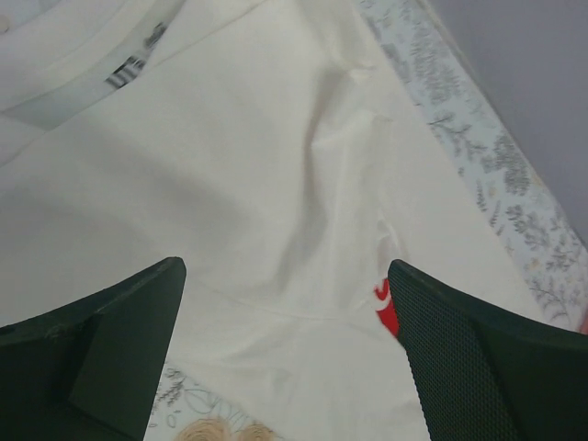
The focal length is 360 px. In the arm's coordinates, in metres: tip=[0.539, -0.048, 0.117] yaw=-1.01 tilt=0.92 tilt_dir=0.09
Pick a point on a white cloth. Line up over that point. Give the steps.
White cloth: pixel (270, 156)
Going straight down, the gripper lands at: (210, 241)
Error right in the image ≈ 0.041 m
Error up in the image ≈ 0.054 m
Image right, in the arm's axes = (cos(yaw), sin(yaw)) = (cos(-1.01), sin(-1.01)) = (0.532, -0.847)
Image up, in the arm's axes = (-sin(yaw), cos(yaw)) = (0.847, 0.532)
Move = error right × image right + error up × image up = 0.041 × (0.532, -0.847) + 0.054 × (0.847, 0.532) = (0.068, -0.006) m
Goal = tip + move = (0.539, -0.048) + (0.068, -0.006) = (0.607, -0.054) m
Length of the move = √(0.068² + (-0.006)²) = 0.068 m
Lined up before moving (within 0.02 m)? 0.068 ≥ 0.02, so no
